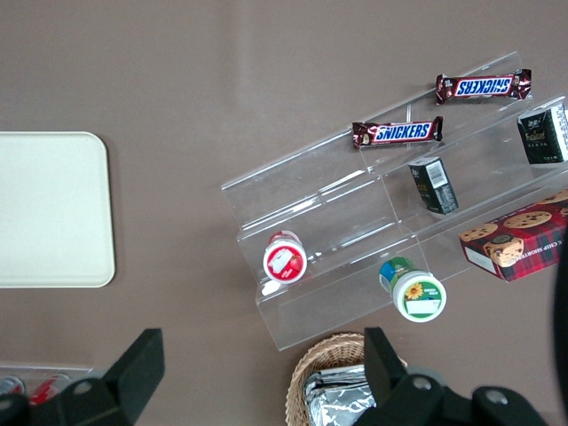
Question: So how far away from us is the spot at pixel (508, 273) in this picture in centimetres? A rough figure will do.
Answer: 36

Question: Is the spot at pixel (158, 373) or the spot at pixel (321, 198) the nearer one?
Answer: spot at pixel (158, 373)

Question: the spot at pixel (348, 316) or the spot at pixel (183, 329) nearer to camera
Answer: spot at pixel (348, 316)

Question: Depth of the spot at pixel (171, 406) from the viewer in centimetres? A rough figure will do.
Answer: 64

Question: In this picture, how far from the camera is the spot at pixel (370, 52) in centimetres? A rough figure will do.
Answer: 56

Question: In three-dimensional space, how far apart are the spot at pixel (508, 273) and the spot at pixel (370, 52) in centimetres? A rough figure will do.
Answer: 38

